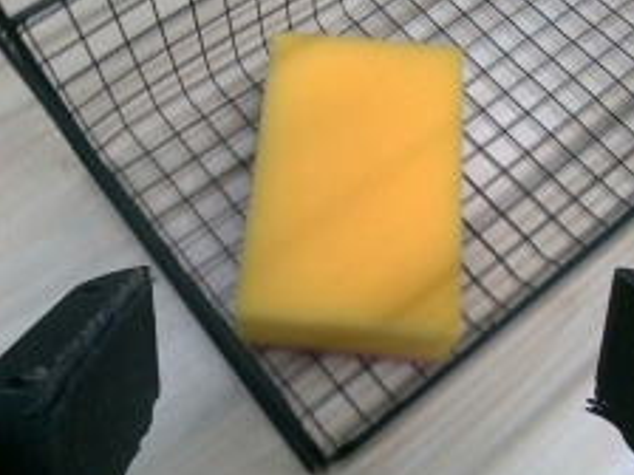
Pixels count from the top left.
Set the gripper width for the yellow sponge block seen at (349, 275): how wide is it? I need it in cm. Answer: Something like 7 centimeters.
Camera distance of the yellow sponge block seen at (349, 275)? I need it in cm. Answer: It's roughly 19 centimeters from the lens.
